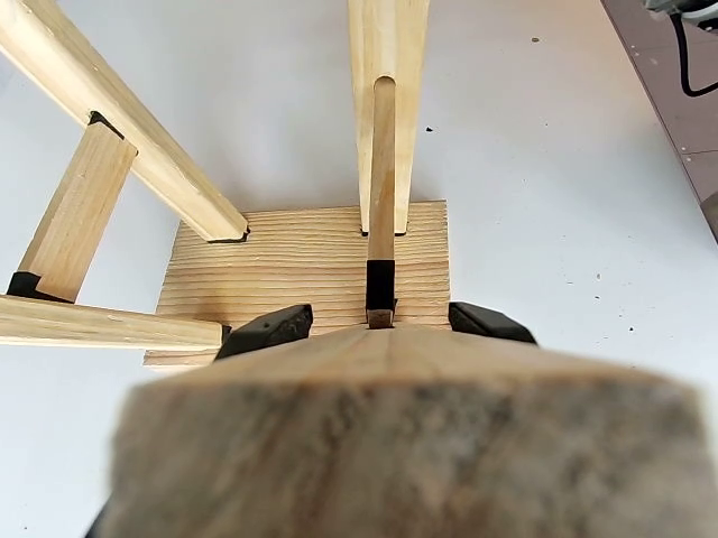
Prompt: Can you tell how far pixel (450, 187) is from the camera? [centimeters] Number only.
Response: 29.1

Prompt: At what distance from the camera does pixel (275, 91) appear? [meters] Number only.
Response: 0.360

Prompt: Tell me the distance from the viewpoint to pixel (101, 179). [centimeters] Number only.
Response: 17.2

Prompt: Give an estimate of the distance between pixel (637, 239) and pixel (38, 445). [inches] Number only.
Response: 18.8

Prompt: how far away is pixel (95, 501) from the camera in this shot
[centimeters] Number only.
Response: 23.5

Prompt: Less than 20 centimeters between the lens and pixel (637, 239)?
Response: Nope

